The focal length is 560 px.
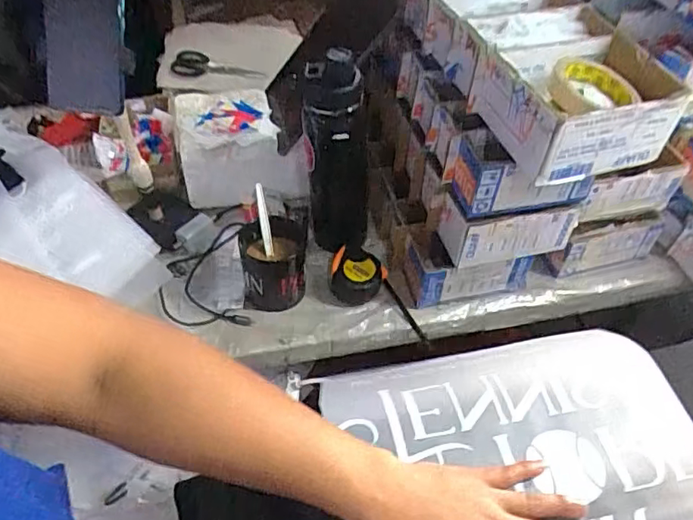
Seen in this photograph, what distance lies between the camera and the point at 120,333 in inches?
13.50

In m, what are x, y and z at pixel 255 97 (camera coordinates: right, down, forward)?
(-0.139, -0.249, 0.884)

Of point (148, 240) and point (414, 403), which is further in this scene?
point (148, 240)

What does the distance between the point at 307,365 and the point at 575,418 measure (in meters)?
0.360

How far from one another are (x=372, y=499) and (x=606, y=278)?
57.4cm

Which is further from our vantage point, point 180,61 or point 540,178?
point 180,61

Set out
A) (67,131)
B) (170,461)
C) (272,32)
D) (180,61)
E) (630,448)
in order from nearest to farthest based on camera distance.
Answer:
(170,461)
(630,448)
(67,131)
(180,61)
(272,32)

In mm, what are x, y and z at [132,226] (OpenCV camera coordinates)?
(-281, -43, 752)

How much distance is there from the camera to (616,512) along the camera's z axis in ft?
1.432

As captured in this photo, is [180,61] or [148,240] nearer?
[148,240]

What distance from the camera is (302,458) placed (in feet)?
1.225

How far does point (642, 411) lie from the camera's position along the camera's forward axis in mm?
496

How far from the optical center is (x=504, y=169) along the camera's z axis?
0.587 meters

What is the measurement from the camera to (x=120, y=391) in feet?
1.120

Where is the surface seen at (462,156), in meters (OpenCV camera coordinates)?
(0.131, -0.117, 0.638)

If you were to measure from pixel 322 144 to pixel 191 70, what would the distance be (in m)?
0.561

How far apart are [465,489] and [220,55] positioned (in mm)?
1166

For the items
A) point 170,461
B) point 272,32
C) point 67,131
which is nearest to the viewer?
point 170,461

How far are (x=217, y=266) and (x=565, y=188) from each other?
470mm

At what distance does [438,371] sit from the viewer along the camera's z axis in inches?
22.13

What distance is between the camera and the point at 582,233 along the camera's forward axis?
2.534ft

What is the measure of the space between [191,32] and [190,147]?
0.637m

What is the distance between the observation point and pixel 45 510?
0.291 m
